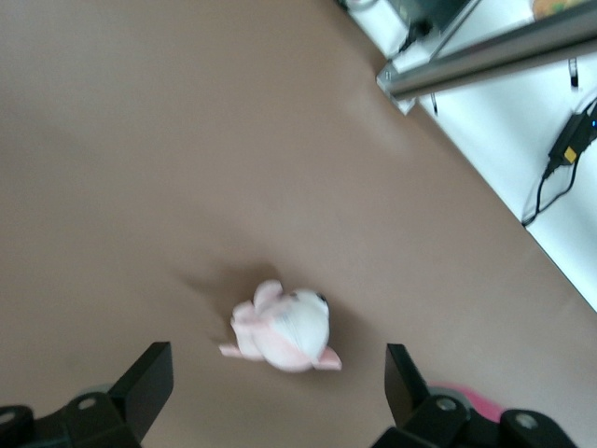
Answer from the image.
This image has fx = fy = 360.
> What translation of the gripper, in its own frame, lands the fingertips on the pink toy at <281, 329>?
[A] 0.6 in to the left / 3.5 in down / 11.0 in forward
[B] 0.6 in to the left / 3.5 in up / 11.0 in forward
[A] 0.6 in to the left / 3.5 in down / 11.0 in forward
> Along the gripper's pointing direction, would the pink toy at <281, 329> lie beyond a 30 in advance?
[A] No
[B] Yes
[A] No
